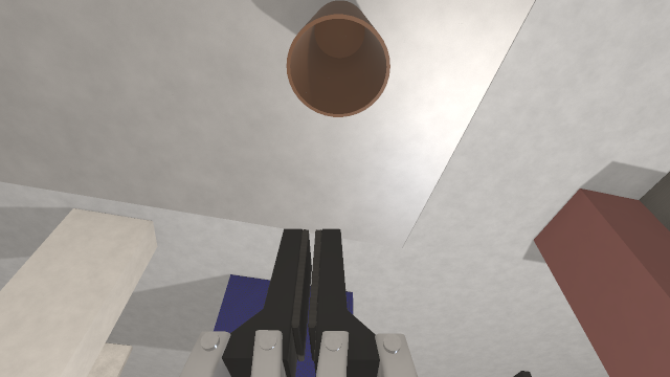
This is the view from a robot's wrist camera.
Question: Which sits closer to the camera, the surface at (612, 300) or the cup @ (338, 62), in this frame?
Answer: The cup @ (338, 62).

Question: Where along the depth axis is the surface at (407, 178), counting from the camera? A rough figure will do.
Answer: 0.49 metres.

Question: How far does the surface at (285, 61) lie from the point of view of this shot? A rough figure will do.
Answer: 0.38 metres.

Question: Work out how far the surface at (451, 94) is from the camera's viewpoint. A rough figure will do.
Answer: 0.40 metres.

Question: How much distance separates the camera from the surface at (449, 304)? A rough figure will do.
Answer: 1.85 metres.

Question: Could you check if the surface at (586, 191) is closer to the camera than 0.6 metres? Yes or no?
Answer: No.

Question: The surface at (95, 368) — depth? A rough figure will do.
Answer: 2.11 metres.

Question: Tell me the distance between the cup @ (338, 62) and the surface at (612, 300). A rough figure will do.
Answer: 1.26 metres.

